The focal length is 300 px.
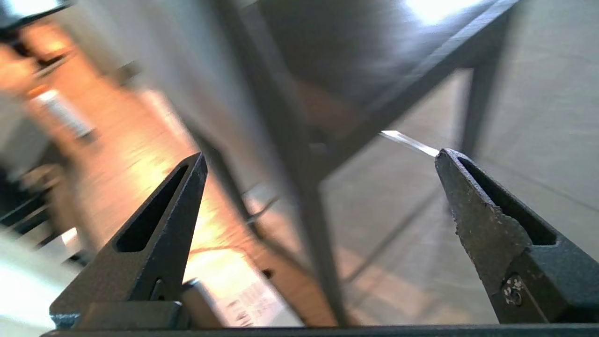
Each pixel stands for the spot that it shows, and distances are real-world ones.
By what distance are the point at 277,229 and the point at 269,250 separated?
67 millimetres

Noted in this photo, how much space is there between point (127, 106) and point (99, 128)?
167 mm

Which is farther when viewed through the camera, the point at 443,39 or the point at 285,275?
the point at 285,275

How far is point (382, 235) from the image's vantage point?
79.7 centimetres

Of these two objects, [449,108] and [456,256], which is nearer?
[456,256]

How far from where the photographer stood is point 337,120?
30.0cm

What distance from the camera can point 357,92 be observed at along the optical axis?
0.322 m

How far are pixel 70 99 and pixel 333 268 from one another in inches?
82.22

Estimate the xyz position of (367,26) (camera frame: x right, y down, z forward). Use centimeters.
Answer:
(9.1, -19.3, 40.2)

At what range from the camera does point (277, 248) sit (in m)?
0.840

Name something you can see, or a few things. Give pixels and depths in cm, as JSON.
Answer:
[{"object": "stool leg", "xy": [304, 187], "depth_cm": 27.6}]

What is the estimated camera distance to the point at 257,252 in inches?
33.37

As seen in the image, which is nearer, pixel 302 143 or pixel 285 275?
pixel 302 143

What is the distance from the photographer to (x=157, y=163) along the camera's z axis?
3.931ft

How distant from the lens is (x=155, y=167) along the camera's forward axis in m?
1.180

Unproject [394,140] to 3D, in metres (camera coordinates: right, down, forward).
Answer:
(0.318, -0.102, 1.002)

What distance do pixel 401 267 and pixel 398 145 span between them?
410 mm

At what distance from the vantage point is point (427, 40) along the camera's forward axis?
1.146 ft
